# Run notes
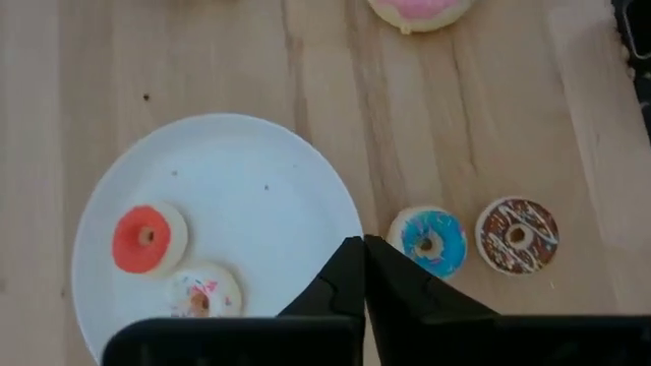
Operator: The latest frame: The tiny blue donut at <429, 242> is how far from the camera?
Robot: 0.206 m.
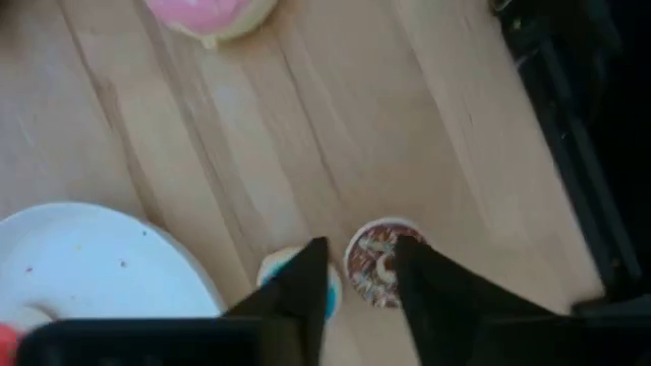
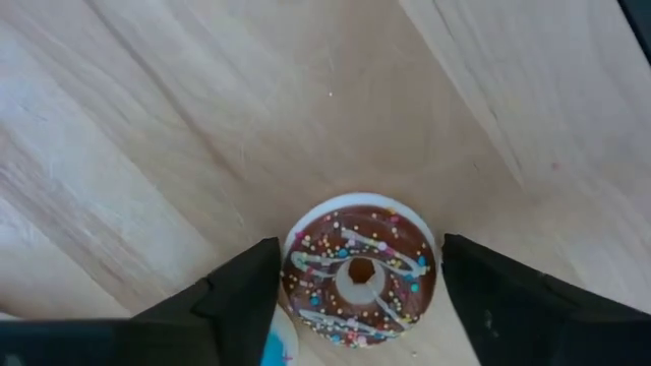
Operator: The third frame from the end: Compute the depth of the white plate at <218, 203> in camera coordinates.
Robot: 0.230 m.
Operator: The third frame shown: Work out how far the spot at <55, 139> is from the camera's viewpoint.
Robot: 0.106 m.
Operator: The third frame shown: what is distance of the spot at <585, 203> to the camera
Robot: 0.105 m.
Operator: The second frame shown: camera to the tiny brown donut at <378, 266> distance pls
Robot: 0.174 m.
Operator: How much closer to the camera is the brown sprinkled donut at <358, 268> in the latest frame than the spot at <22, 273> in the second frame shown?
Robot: 0.115 m.
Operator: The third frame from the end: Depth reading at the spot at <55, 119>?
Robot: 0.256 m.
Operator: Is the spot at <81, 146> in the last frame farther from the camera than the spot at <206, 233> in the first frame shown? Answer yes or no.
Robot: No.
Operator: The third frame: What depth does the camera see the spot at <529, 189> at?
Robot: 0.104 m.
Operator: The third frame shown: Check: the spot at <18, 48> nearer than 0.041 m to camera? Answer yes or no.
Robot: No.
